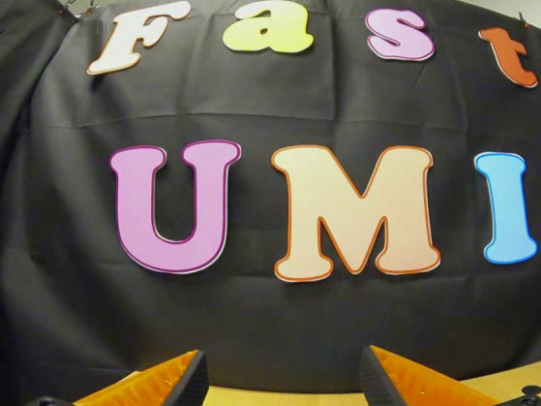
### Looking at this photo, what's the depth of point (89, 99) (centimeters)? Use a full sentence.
The range from the camera to point (89, 99) is 77.5 centimeters.

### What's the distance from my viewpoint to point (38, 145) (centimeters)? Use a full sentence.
The depth of point (38, 145) is 71.9 centimeters.

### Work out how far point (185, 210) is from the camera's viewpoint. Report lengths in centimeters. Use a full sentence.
The z-distance from the camera to point (185, 210) is 63.0 centimeters.

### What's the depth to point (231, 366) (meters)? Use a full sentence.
From the viewpoint of this photo, point (231, 366) is 0.573 meters away.

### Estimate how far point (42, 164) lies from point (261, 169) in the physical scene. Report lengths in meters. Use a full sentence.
The straight-line distance between point (261, 169) and point (42, 164) is 0.638 meters.

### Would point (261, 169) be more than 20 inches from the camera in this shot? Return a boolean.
True

